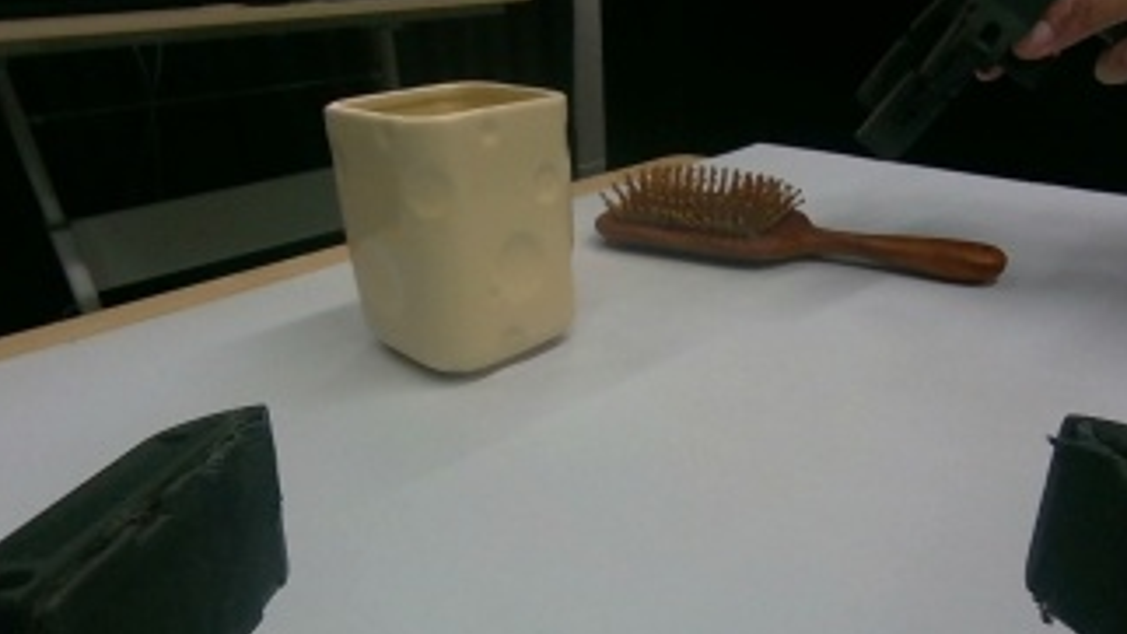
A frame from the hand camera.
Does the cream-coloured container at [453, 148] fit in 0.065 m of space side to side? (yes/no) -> no
